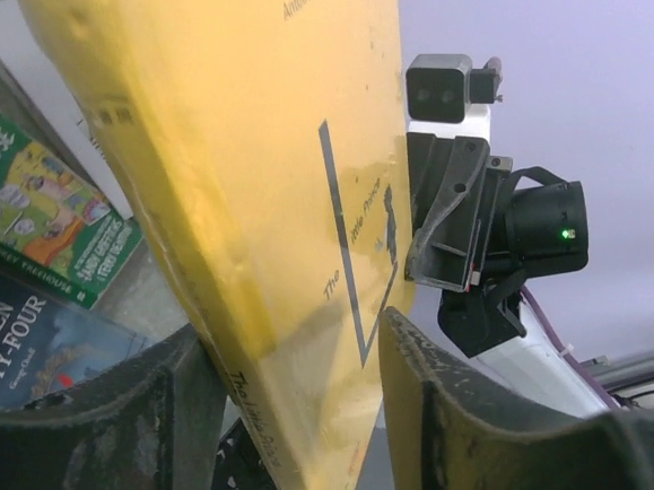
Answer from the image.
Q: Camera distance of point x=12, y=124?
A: 19.3 inches
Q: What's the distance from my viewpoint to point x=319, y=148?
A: 5.3 inches
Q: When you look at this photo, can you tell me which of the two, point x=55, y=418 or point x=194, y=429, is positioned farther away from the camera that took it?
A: point x=194, y=429
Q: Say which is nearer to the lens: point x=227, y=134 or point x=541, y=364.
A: point x=227, y=134
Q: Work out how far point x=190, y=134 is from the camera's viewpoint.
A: 3.3 inches
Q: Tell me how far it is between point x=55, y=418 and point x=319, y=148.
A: 3.7 inches
